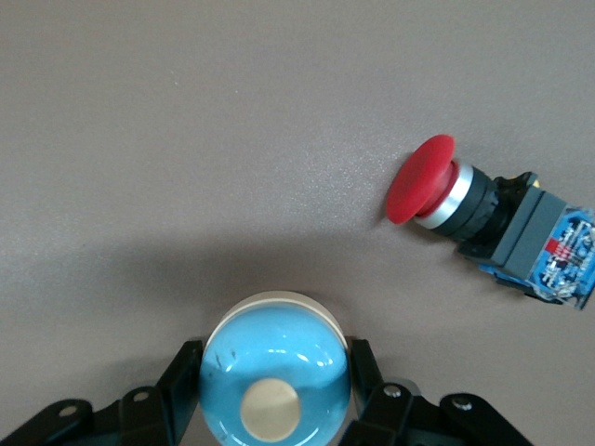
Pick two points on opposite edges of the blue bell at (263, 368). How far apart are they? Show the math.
Actual span ≈ 5.5 cm
Opposite edges: (201, 368), (349, 368)
Span in the image = 349 − 201 = 148 px
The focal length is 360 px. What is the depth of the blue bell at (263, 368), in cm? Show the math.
Distance = focal length × actual span ÷ span in the image = 360 × 5.5 ÷ 148 = 13.4 cm
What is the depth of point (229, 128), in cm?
15.6
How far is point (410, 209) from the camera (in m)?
0.13
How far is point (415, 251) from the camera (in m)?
0.16
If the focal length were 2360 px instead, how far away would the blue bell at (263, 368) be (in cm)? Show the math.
Distance = focal length × actual span ÷ span in the image = 2360 × 5.5 ÷ 148 = 87.7 cm
